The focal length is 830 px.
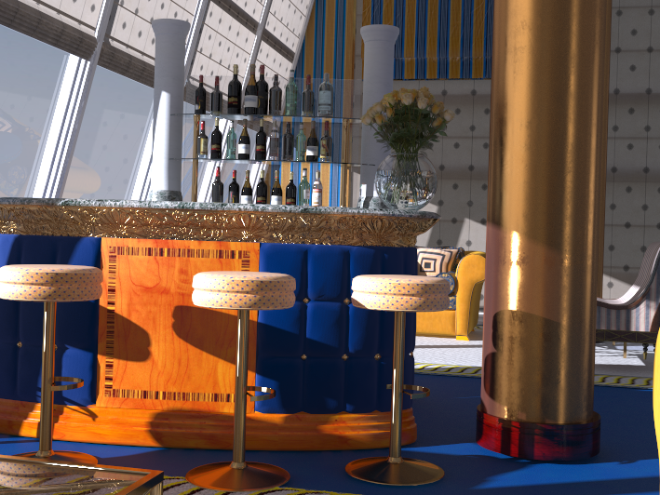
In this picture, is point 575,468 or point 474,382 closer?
point 575,468

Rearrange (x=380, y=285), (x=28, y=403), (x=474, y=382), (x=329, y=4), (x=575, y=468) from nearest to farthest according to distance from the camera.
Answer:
(x=380, y=285)
(x=575, y=468)
(x=28, y=403)
(x=474, y=382)
(x=329, y=4)

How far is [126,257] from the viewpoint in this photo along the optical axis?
362cm

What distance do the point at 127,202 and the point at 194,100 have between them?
5.13 feet

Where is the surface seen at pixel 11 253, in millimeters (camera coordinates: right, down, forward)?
(-1436, 27, 3742)

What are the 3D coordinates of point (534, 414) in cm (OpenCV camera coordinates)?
(88, 71, 353)

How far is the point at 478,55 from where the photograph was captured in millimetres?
9664

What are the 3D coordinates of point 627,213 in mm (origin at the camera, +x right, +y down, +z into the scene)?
(3418, -390, 9431)

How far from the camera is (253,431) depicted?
11.8 ft

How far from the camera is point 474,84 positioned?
9.83 m

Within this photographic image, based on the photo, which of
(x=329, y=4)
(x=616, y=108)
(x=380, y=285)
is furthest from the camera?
(x=329, y=4)

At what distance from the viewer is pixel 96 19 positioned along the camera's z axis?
19.4 ft

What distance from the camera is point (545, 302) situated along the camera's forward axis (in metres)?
3.51

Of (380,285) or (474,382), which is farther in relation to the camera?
(474,382)

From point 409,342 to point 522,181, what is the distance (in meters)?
0.88

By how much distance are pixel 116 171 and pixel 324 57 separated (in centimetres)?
2040

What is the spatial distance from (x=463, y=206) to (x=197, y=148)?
18.3 ft

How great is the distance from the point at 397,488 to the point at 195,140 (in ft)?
8.27

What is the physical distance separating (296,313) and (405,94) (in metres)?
1.07

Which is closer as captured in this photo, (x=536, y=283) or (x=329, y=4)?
(x=536, y=283)

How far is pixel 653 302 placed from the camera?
602 centimetres

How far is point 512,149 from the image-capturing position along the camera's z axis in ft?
11.8

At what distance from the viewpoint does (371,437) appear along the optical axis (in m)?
3.66
